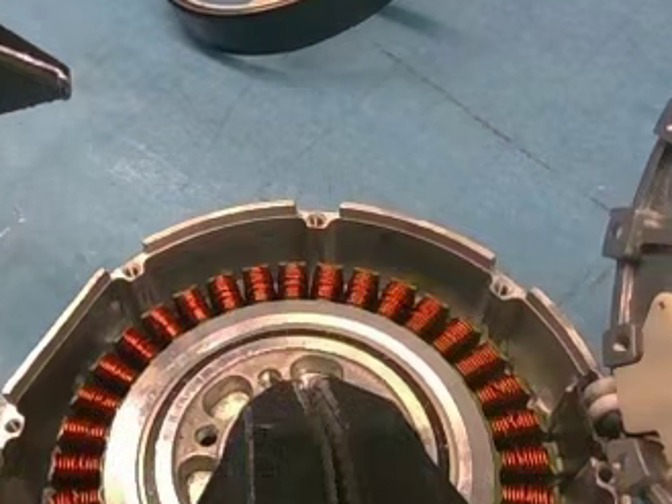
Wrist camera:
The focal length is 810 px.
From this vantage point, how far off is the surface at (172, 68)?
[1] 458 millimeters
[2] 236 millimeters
2
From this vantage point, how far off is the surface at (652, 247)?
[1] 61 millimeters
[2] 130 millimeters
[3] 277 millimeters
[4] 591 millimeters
2
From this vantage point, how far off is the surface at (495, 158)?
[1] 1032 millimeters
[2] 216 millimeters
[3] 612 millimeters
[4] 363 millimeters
2
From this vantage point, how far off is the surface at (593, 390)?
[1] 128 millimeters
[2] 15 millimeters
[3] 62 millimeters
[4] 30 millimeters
1
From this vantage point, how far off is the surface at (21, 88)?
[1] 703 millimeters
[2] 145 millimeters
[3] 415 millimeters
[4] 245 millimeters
2
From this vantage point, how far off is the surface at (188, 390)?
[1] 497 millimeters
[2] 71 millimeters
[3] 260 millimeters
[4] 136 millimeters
4
